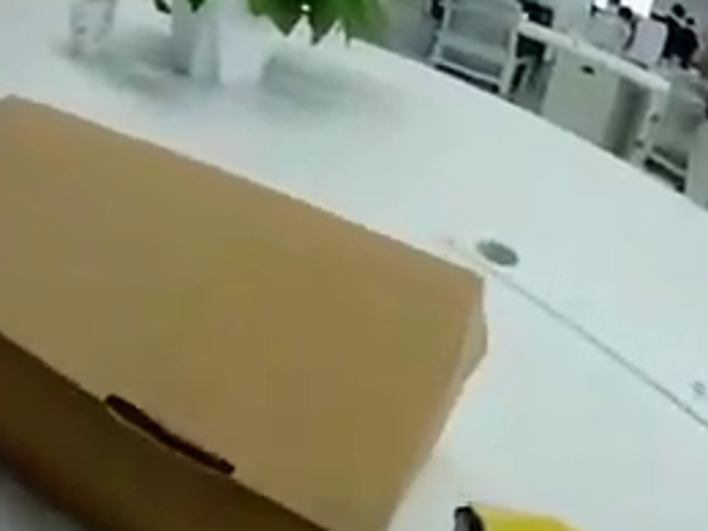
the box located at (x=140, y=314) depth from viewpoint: 17.5 cm
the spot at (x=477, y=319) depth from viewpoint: 23.3 cm
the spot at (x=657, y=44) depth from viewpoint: 455.2 cm
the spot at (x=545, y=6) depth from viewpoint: 471.6 cm
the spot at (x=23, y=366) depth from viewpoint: 15.2 cm
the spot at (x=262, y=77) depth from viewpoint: 77.7 cm
